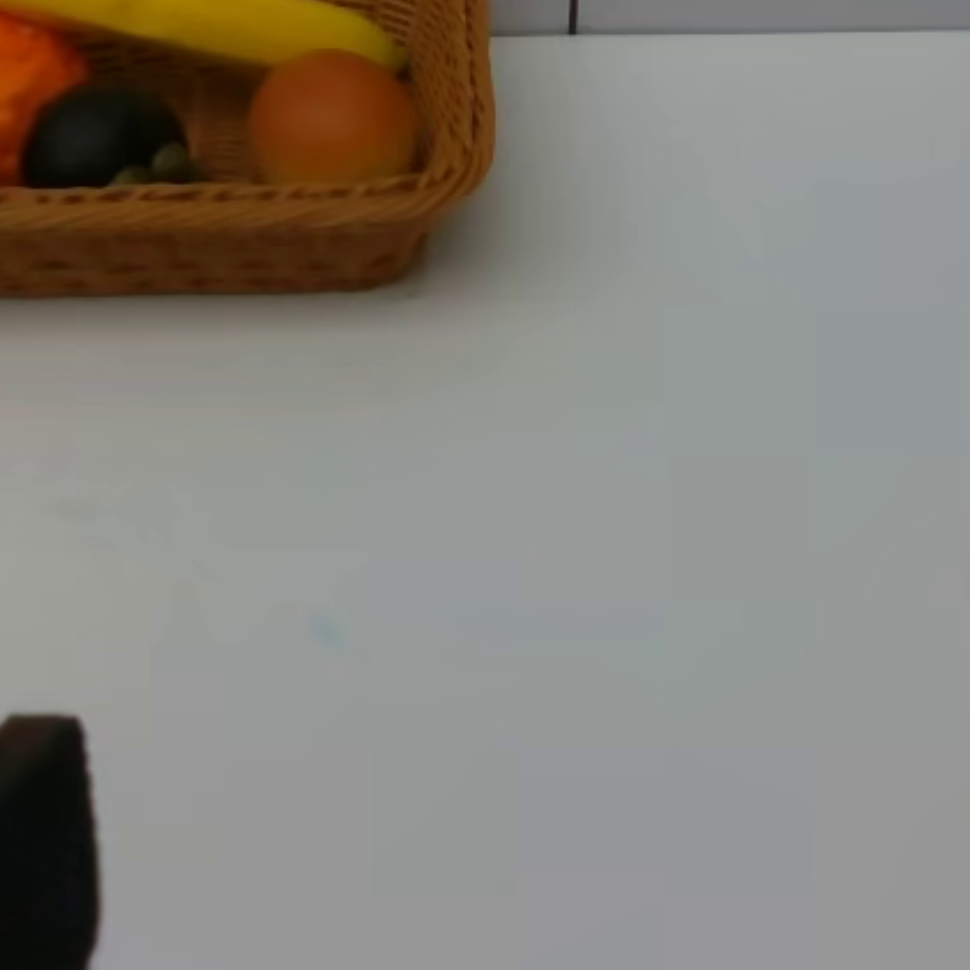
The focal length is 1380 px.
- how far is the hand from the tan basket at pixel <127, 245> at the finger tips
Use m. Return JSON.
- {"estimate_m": 0.42}
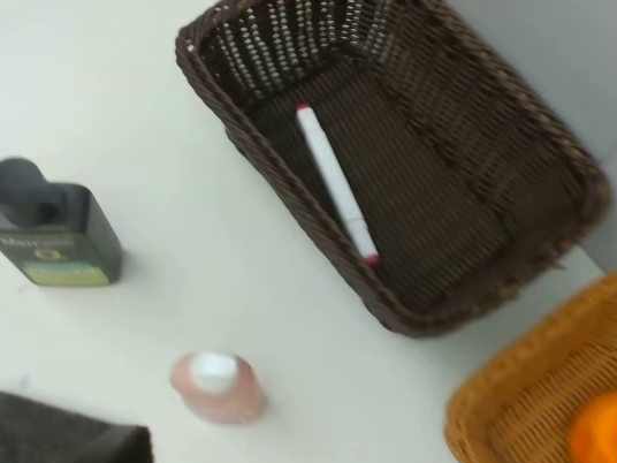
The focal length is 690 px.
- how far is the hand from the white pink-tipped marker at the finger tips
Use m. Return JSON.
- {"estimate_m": 0.44}
